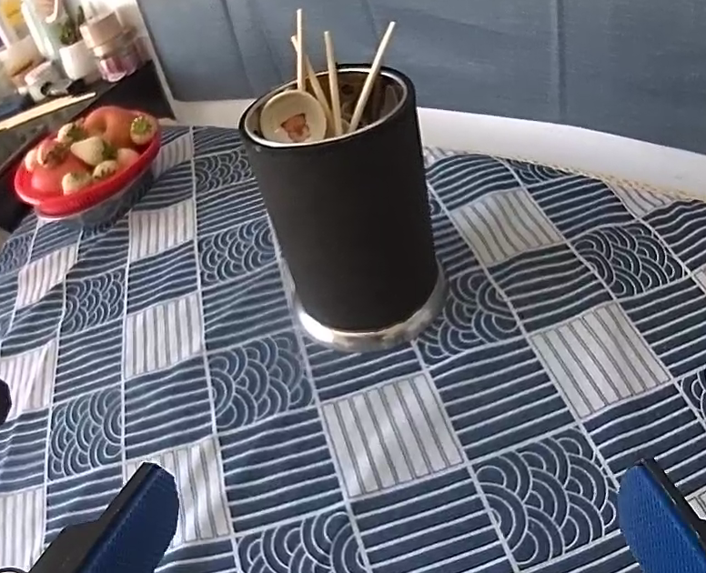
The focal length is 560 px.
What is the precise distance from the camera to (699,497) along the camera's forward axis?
259 millimetres

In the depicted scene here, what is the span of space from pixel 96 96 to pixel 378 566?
2.375 ft

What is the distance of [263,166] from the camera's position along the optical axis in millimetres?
308

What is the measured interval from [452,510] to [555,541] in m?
0.061

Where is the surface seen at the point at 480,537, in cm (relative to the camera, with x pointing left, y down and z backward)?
(-6.9, 13.7, -28.0)

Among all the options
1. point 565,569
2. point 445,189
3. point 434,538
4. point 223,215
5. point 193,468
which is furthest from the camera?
point 223,215

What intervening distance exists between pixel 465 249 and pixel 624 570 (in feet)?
0.890

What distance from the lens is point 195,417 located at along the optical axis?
377 mm

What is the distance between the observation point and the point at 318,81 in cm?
35.7

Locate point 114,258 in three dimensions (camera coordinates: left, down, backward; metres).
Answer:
(0.243, -0.030, -0.534)

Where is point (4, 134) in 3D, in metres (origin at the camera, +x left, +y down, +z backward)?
(0.560, -0.247, -0.746)

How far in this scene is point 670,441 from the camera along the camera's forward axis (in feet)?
0.950

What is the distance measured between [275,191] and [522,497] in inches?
8.85

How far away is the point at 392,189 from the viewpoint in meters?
0.319

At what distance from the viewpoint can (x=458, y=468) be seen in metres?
0.313

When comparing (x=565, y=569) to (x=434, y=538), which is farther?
(x=434, y=538)

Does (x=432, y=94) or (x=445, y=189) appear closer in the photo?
(x=445, y=189)

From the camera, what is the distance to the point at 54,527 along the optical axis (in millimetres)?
327

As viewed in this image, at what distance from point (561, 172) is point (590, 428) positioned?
0.872 ft

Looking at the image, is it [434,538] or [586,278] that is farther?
[586,278]

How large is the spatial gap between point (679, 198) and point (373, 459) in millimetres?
343

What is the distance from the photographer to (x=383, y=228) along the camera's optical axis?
331mm

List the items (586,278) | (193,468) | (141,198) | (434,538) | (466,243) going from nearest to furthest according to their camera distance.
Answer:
(434,538)
(193,468)
(586,278)
(466,243)
(141,198)
